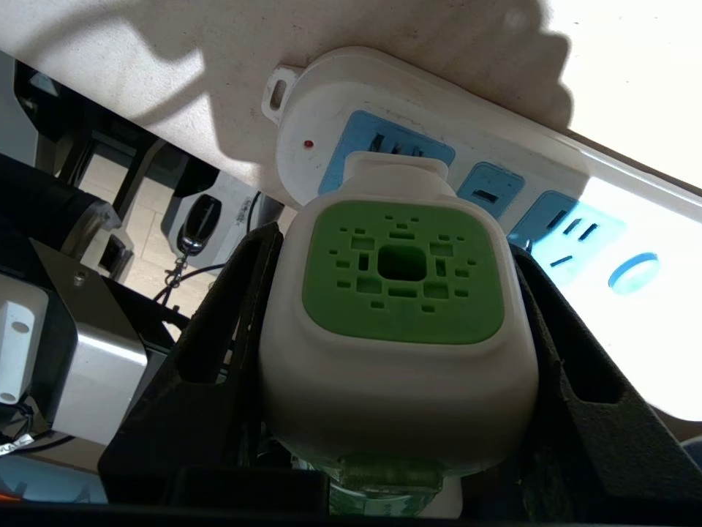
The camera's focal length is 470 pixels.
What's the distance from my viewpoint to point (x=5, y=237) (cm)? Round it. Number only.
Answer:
35
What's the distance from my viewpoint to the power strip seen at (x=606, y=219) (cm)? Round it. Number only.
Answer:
17
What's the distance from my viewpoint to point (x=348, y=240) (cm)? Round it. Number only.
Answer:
9
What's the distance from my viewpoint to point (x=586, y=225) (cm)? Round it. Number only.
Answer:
17
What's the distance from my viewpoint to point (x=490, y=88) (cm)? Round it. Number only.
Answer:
17
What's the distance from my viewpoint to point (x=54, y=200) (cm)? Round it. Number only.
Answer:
41
